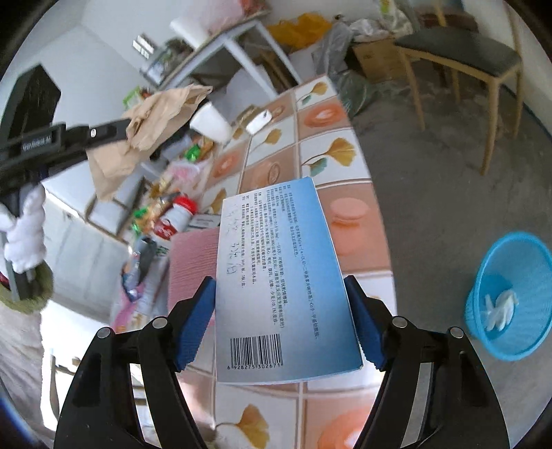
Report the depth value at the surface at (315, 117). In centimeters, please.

roughly 30.6 cm

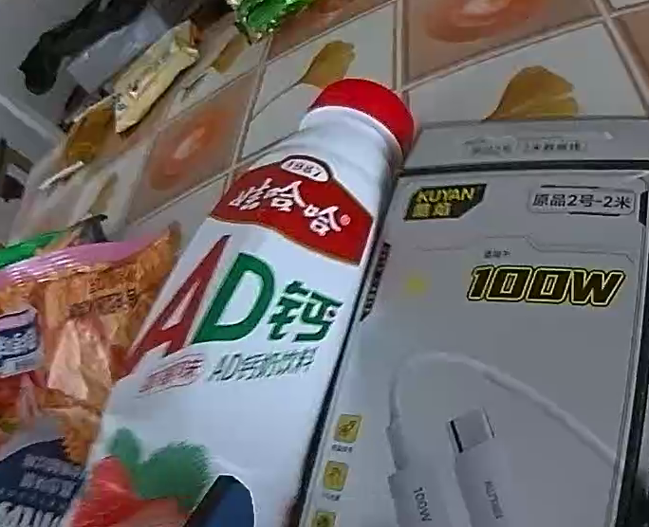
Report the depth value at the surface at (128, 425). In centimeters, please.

roughly 14.1 cm

